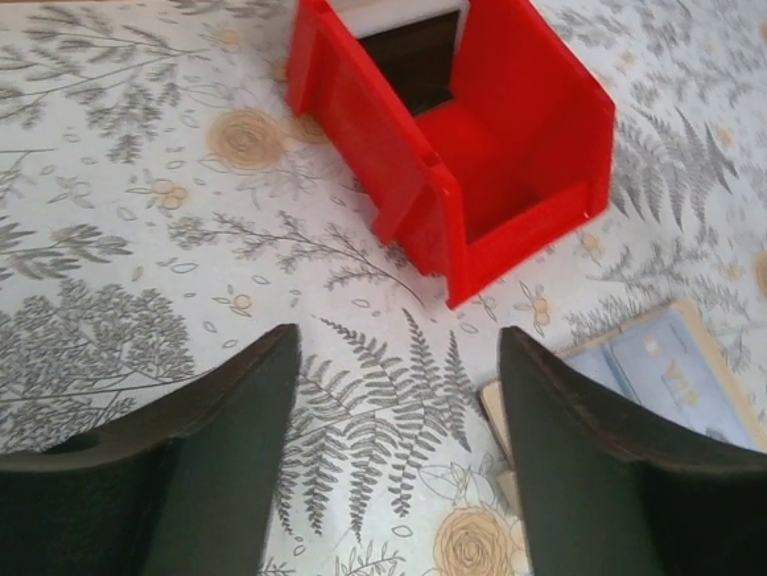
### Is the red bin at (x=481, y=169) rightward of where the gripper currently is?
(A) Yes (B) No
(A)

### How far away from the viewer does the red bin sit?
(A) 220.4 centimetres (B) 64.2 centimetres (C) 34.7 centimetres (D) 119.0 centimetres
(C)

